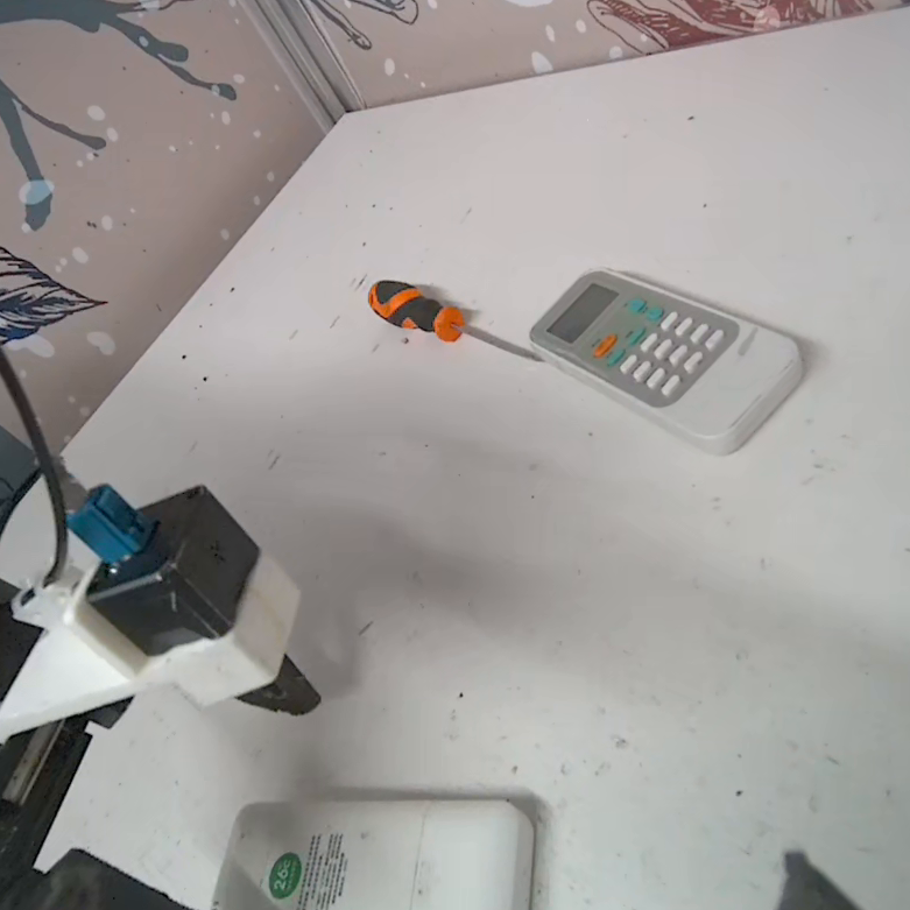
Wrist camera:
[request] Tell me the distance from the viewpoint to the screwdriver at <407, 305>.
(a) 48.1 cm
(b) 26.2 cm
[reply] (a)
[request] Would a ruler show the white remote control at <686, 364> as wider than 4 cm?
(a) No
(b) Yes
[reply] (b)
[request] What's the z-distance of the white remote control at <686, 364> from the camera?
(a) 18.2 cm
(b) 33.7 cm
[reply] (b)
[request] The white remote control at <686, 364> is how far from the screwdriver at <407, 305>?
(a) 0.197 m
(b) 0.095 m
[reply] (a)
